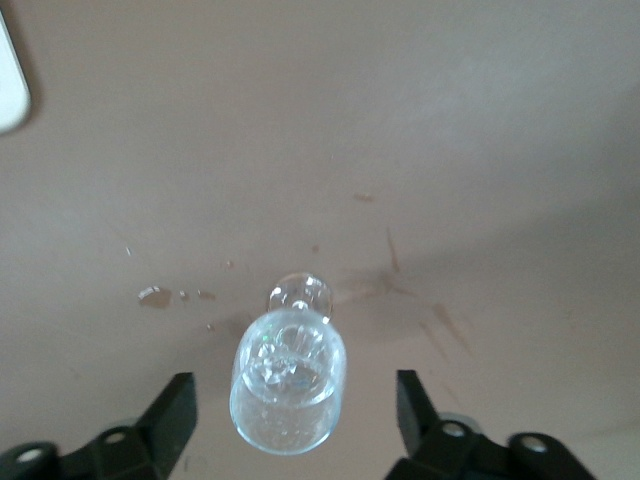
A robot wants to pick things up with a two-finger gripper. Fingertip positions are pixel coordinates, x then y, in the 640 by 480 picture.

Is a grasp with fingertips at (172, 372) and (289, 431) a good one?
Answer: No

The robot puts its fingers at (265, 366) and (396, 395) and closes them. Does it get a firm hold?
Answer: No

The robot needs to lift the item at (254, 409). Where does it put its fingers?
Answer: [[217, 364], [358, 386]]

